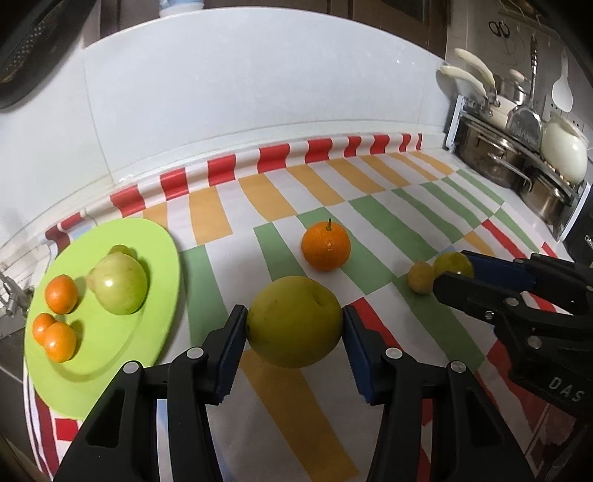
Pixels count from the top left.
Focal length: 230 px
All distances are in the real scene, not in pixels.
Question: I want to know how far the spot at column 218, row 302 is from the spot at column 464, row 295.
Answer: The 3D distance between the spot at column 218, row 302 and the spot at column 464, row 295 comes to 0.165 m.

Question: the depth at the spot at column 347, row 128?
Answer: The depth of the spot at column 347, row 128 is 0.336 m.

Question: Which is farther out, the spot at column 412, row 122 or the spot at column 218, row 302?
Answer: Checking the spot at column 412, row 122 against the spot at column 218, row 302, the farther from the camera turns out to be the spot at column 412, row 122.

